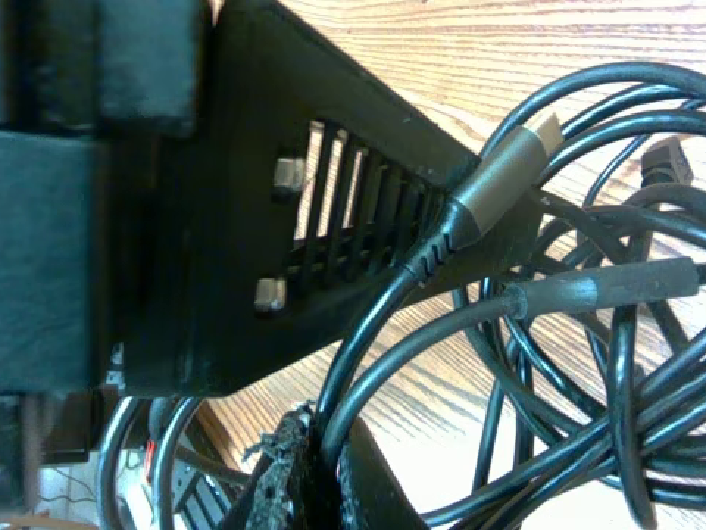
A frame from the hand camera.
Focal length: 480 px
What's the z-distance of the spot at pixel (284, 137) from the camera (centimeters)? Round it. 7 cm.
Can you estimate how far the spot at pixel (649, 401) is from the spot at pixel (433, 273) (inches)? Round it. 2 in.
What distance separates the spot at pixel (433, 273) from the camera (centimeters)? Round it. 9 cm.
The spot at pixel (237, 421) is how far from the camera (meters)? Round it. 0.44 m.
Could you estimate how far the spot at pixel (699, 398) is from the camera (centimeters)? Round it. 10 cm.
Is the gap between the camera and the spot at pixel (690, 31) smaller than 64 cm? Yep.
